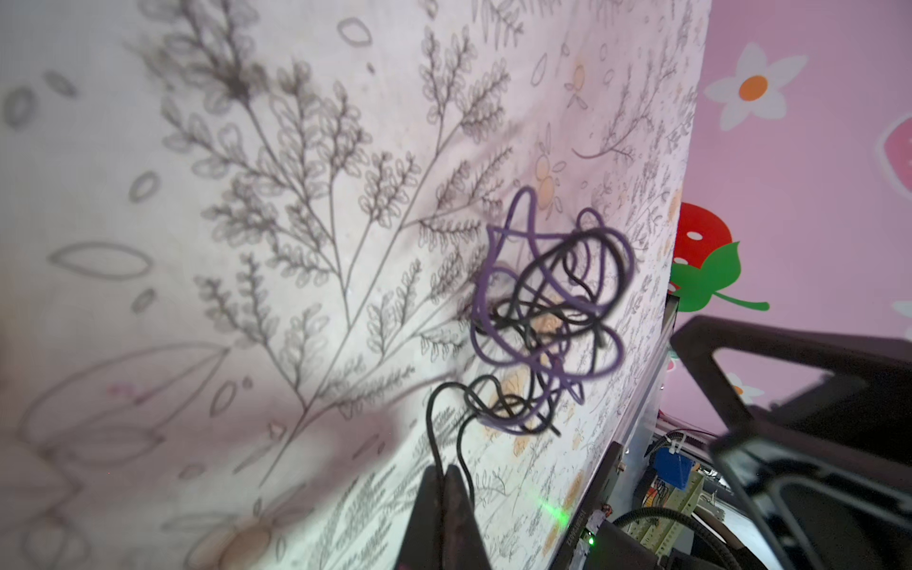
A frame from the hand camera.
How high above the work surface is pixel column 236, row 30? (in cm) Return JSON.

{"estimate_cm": 0.0}

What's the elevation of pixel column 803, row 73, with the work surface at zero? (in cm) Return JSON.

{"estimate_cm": 5.4}

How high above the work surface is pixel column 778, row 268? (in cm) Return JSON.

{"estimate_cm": 8.3}

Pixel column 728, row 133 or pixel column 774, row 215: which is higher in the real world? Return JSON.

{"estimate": "pixel column 774, row 215"}

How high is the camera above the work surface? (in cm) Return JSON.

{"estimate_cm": 6.7}

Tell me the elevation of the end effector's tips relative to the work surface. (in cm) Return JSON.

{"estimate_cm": 1.7}

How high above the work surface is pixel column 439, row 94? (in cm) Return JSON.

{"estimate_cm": 0.0}

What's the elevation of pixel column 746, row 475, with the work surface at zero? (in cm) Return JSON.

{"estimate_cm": 7.9}

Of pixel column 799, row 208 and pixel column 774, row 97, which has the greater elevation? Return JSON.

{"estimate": "pixel column 799, row 208"}

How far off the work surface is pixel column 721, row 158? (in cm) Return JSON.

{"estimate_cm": 1.5}

